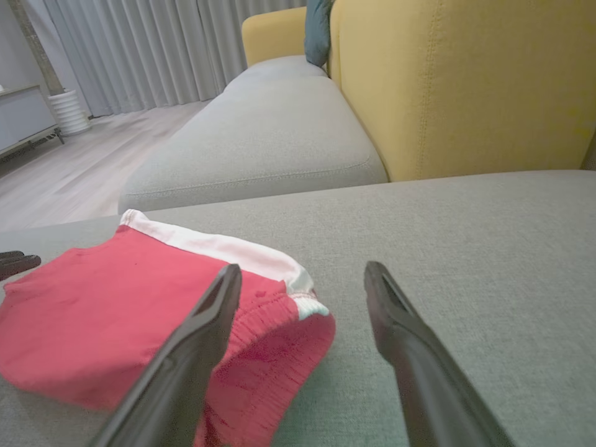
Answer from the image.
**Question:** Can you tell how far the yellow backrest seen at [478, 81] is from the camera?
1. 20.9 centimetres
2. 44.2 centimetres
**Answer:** 2. 44.2 centimetres

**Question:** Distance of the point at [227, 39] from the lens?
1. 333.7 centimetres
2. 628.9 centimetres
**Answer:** 1. 333.7 centimetres

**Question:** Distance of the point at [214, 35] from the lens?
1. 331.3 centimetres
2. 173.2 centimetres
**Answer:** 1. 331.3 centimetres

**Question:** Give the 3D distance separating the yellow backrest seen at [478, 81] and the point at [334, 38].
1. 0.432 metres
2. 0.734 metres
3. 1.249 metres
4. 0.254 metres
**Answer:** 3. 1.249 metres

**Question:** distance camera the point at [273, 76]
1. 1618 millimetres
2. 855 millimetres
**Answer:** 1. 1618 millimetres

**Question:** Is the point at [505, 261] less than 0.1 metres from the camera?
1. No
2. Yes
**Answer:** 1. No

